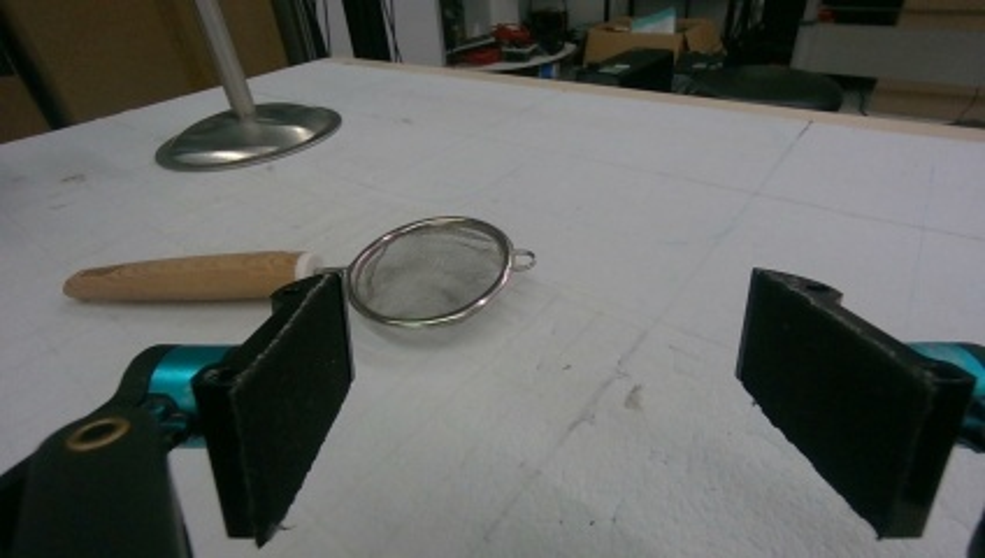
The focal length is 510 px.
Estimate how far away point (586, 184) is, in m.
0.294
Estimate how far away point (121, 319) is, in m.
0.225
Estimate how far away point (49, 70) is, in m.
1.430
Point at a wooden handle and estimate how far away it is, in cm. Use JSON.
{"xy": [226, 275], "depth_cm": 21.7}
